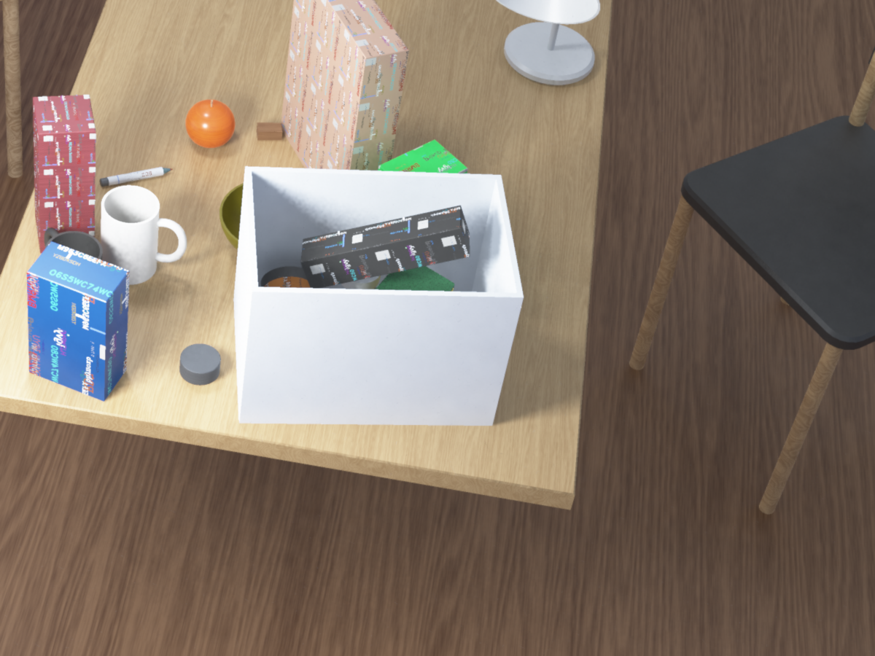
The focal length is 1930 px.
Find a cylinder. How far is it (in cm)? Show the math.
Position in the image: (200, 364)
Edges: (200, 343), (200, 385)
Size in the image = 385 - 343 = 42 px
True size ≈ 5.2 cm
Distance = focal length * true size / size in the image = 1930 * 5.2 / 42 = 239.0 cm
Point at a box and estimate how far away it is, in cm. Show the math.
Position in the image: (64, 165)
Edges: (34, 174), (95, 173)
Size in the image = sqrt((95 - 34)^2 + (174 - 173)^2) = 61 px
True size ≈ 7.1 cm
Distance = focal length * true size / size in the image = 1930 * 7.1 / 61 = 224.6 cm
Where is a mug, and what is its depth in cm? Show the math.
Position in the image: (135, 232)
Edges: (103, 197), (156, 261)
Size in the image = sqrt((156 - 103)^2 + (261 - 197)^2) = 83 px
True size ≈ 10.1 cm
Distance = focal length * true size / size in the image = 1930 * 10.1 / 83 = 234.9 cm
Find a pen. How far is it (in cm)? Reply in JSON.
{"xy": [133, 176], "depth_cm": 248.8}
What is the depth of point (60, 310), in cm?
215.2
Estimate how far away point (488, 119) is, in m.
2.679
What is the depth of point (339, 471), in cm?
332.2
